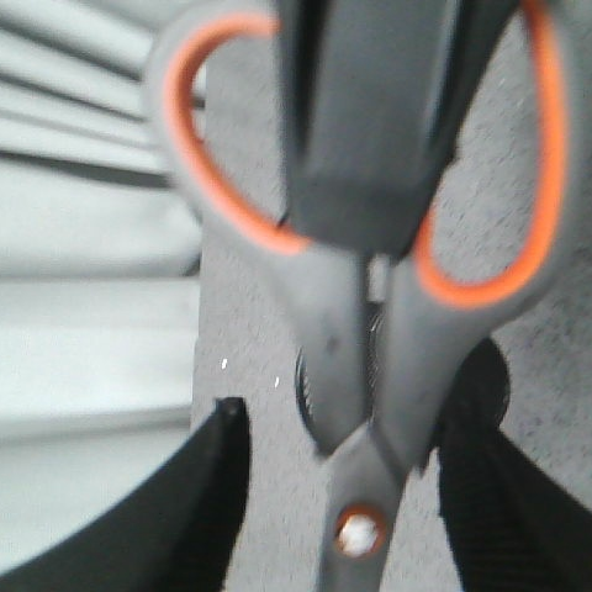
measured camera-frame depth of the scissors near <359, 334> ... 10.5 cm
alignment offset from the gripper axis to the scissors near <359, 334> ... 0.2 cm to the right, 2.5 cm up
